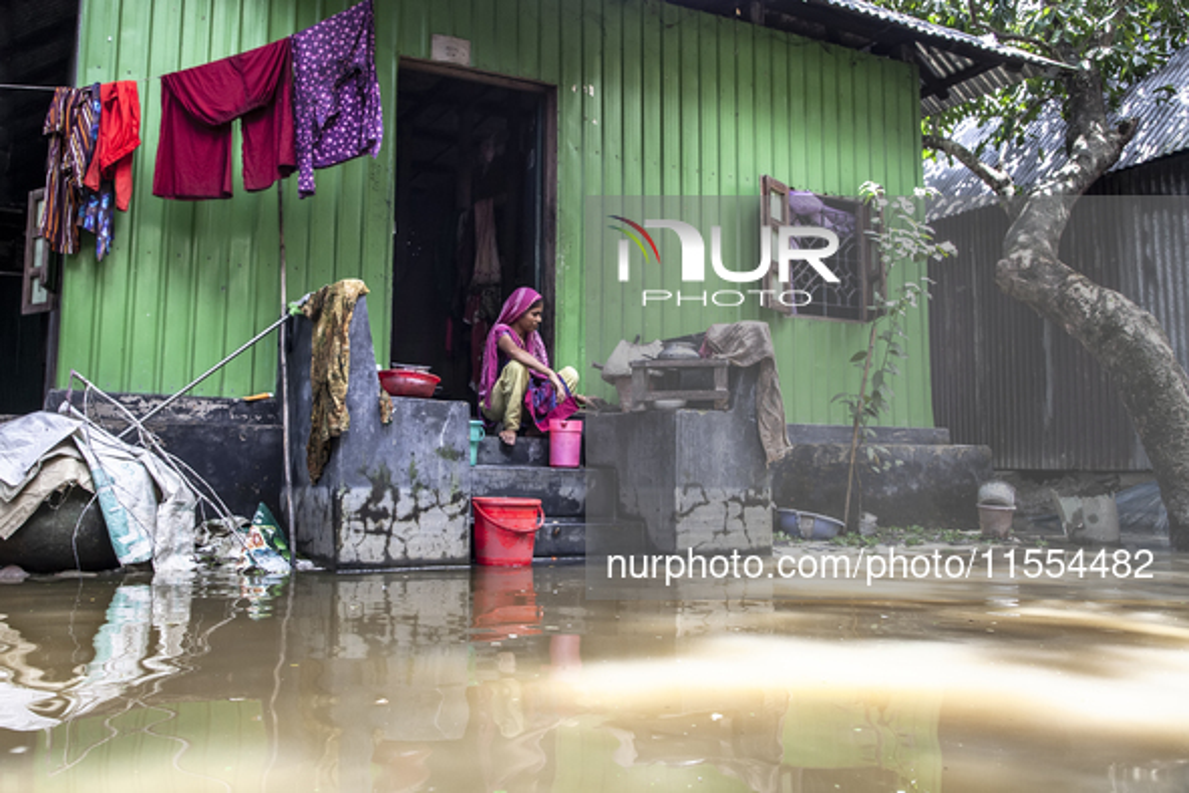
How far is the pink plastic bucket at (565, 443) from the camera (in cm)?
595.3
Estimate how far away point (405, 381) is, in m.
5.141
